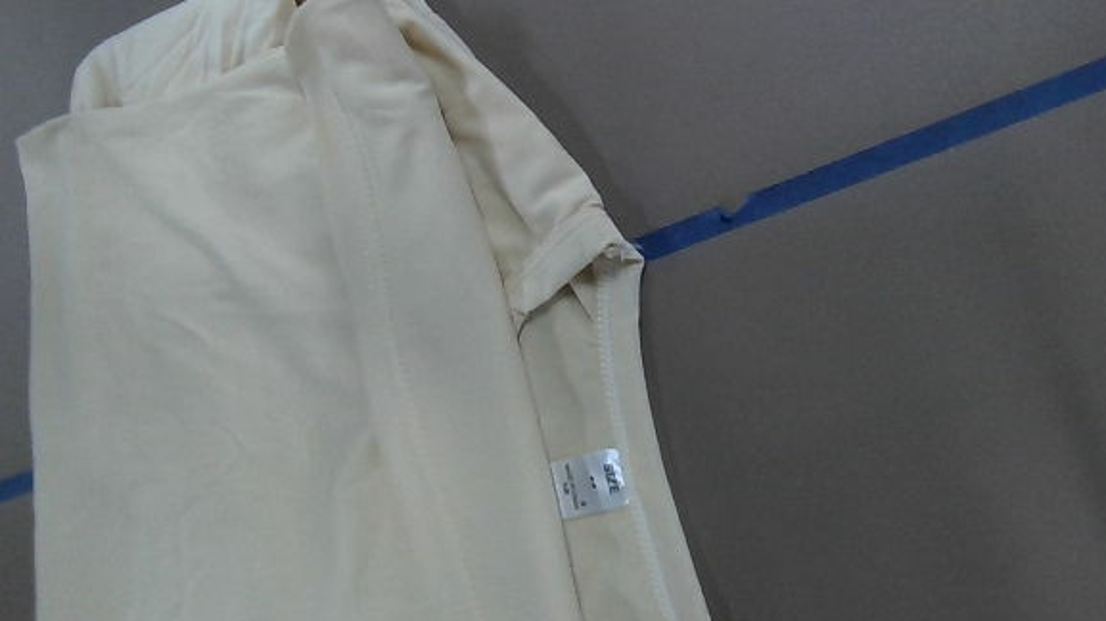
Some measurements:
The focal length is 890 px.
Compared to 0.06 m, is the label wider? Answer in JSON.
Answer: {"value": false}
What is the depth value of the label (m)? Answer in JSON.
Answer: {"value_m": 0.311}
